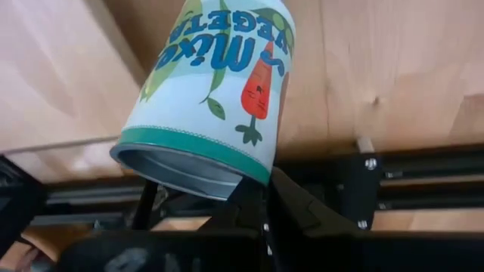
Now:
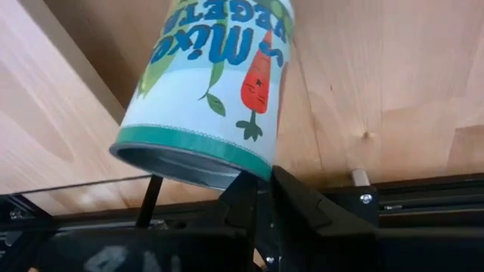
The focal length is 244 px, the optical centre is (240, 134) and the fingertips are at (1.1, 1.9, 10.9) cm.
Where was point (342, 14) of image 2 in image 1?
out of view
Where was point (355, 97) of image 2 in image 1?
[371, 58]
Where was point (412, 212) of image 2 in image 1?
[411, 180]
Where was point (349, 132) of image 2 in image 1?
[360, 97]
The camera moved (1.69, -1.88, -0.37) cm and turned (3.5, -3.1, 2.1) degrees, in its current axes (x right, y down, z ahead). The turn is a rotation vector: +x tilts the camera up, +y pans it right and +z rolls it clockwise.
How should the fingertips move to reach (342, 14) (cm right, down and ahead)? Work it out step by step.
Same point in image 1: out of view, so can't triangulate
Estimated depth ≈ 13.0 cm
Right of the camera = (x − centre x) × depth ÷ focal length = (342 − 240) × 13.0 ÷ 244 = 5.4 cm
Down from the camera = (y − centre y) × depth ÷ focal length = (14 − 134) × 13.0 ÷ 244 = -6.4 cm
Offset = (right, down, depth) − fingertips = (5.4, -6.4, 13.0) − (1.1, 1.9, 10.9) = (4.3, -8.3, 2.1) cm
Between the fingers? no
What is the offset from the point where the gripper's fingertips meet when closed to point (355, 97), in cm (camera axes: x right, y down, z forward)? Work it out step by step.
Same point in image 1: (371, 58)
Lens distortion: small
Without the rotation = (371, 58) rotated by (-3.5, 3.1, -2.1) degrees = (383, 67)
Shift in y = 67 − 97 = -30 px
Pixels from centre = 67 − 134 = -67 px
Depth = (focal length × move down − pixels from centre × move ahead) ÷ shift = (244 × (-1.88) − (-67) × (-0.37)) ÷ (-30) = (-458.72 − 24.79) ÷ (-30) = -483.51 ÷ (-30) = 16.1 cm
Right of the camera = (x − centre x) × depth ÷ focal length = (355 − 240) × 16.1 ÷ 244 = 7.6 cm
Down from the camera = (y − centre y) × depth ÷ focal length = (97 − 134) × 16.1 ÷ 244 = -2.4 cm
Offset = (right, down, depth) − fingertips = (7.6, -2.4, 16.1) − (1.1, 1.9, 10.9) = (6.5, -4.3, 5.2) cm
Between the fingers? no
